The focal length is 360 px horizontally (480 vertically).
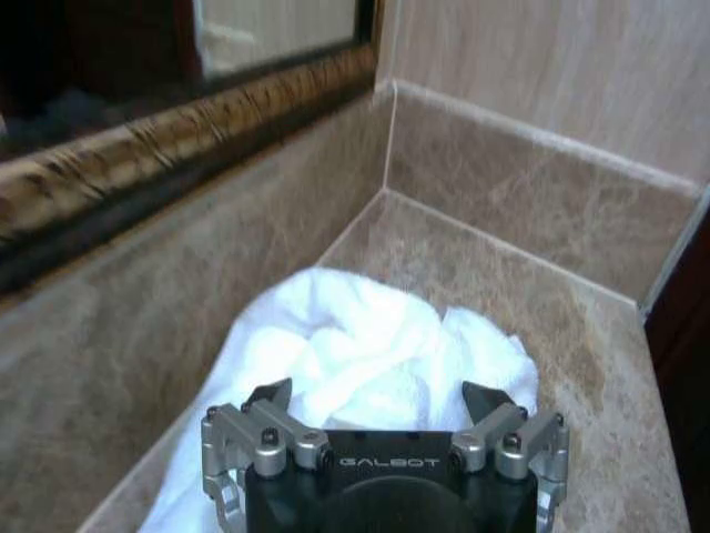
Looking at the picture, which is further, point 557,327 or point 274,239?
point 557,327

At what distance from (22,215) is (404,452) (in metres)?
0.163

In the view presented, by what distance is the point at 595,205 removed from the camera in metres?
0.437

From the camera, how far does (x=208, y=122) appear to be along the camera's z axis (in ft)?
0.696

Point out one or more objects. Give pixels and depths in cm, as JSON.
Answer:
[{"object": "towel", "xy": [366, 344], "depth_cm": 24.0}]

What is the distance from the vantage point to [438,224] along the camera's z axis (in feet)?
1.695

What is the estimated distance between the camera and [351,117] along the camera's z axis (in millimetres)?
396

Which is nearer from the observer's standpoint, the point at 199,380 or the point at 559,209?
the point at 199,380

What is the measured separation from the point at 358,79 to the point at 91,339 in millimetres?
294

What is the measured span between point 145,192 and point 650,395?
1.508 feet

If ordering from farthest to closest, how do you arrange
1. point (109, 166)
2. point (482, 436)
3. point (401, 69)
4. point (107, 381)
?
1. point (401, 69)
2. point (107, 381)
3. point (109, 166)
4. point (482, 436)

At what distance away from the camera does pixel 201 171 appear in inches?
8.85

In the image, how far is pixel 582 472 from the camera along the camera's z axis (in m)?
0.294

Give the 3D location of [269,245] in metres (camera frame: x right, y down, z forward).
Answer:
(-0.078, -0.018, 0.315)

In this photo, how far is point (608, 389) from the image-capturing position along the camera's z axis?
35.9 centimetres

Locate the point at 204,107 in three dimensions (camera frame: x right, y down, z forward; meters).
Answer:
(-0.090, -0.073, 0.210)

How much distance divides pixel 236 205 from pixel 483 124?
0.338 metres

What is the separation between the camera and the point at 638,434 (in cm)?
32.7
